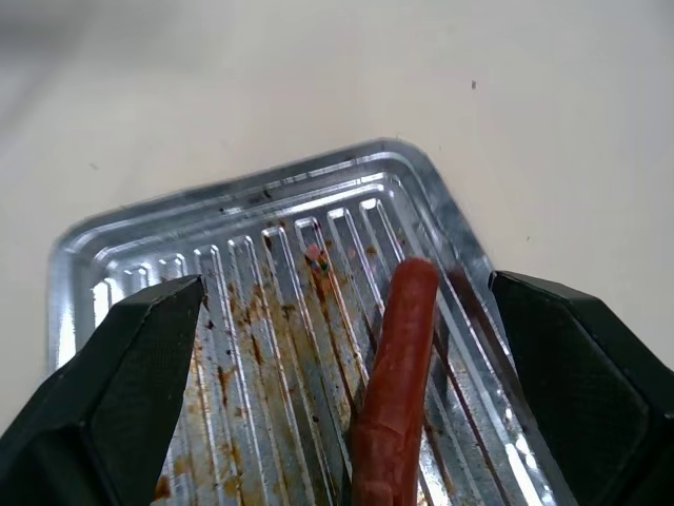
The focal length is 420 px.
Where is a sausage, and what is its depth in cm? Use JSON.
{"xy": [394, 369], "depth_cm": 12.3}
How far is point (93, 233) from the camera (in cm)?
15.7
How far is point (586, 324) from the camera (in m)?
0.068
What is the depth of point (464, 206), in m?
0.171
